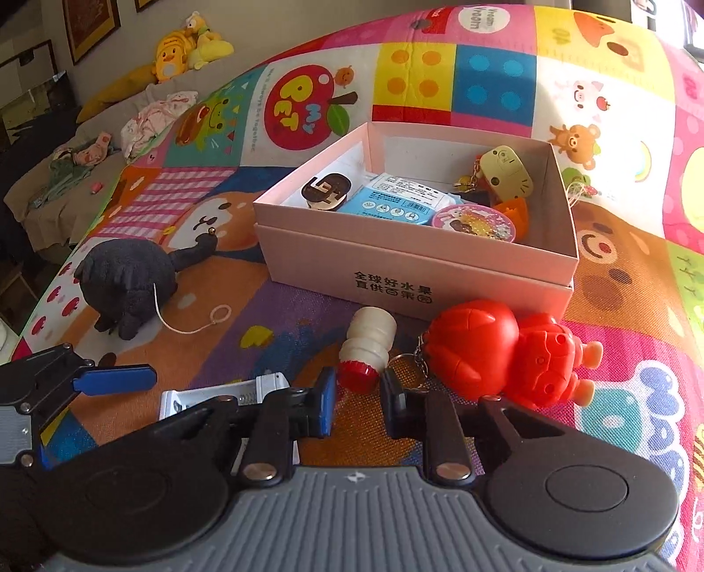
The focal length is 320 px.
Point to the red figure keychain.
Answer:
[506, 352]

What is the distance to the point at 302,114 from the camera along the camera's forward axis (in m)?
0.400

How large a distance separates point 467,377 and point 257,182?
367mm

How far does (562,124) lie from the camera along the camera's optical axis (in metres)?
0.289

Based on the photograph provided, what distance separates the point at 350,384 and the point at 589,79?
0.421 meters

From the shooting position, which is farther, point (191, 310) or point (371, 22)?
point (371, 22)

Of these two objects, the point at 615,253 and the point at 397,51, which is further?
the point at 397,51

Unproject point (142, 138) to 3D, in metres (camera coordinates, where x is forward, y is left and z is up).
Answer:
(0.906, 0.778, 0.575)

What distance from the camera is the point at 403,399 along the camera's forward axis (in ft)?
0.319

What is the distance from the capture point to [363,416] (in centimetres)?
16.5

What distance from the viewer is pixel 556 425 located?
0.067 meters

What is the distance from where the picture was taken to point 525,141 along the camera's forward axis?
261mm

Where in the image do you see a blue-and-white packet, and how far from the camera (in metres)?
(392,205), 0.220 metres

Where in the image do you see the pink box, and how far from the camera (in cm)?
(418,273), 17.9 cm

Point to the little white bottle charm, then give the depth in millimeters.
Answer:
(368, 350), 157 millimeters

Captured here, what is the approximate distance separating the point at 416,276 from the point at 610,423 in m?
0.144

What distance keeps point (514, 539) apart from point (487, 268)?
0.461 feet

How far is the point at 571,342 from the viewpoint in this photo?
12.2 centimetres

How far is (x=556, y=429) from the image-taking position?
6.5 cm

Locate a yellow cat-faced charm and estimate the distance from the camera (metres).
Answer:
(506, 176), 0.266 metres

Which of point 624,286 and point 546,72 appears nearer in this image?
point 624,286

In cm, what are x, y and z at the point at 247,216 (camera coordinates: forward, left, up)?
(33.4, 11.8, 8.6)

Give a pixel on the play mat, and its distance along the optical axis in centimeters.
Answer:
(282, 317), 22.1 centimeters
